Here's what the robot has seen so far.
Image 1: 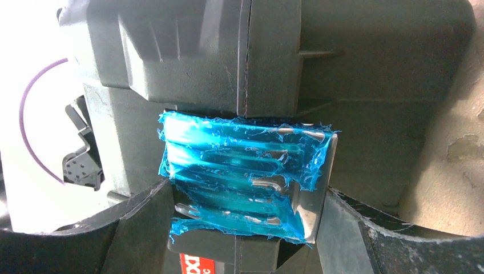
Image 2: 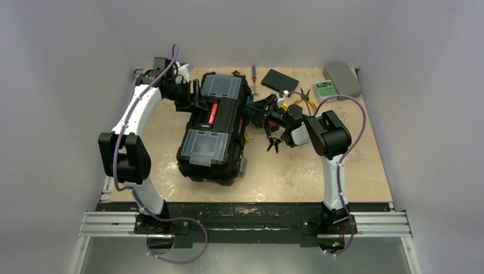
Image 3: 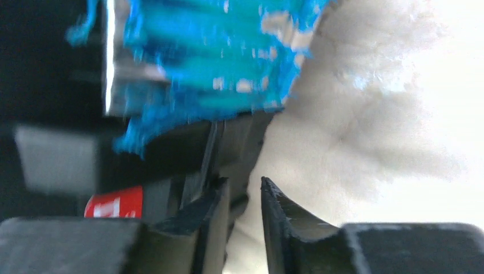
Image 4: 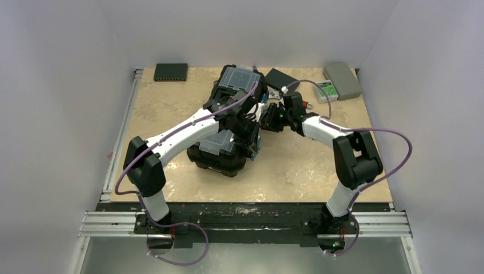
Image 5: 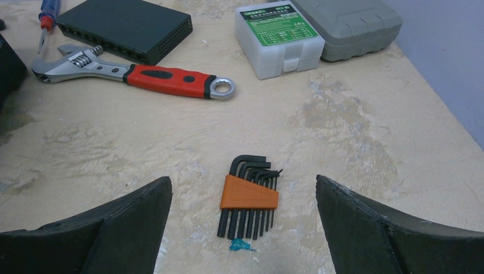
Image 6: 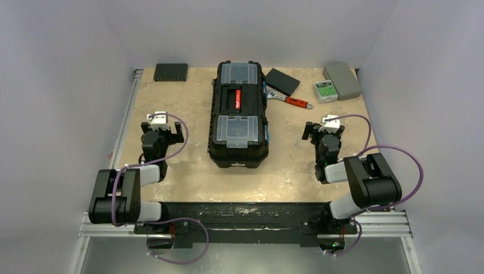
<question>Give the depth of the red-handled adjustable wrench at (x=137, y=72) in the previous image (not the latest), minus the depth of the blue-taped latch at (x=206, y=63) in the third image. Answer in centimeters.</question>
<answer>21 cm</answer>
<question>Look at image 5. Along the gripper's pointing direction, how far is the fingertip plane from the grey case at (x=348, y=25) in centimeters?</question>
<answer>24 cm</answer>
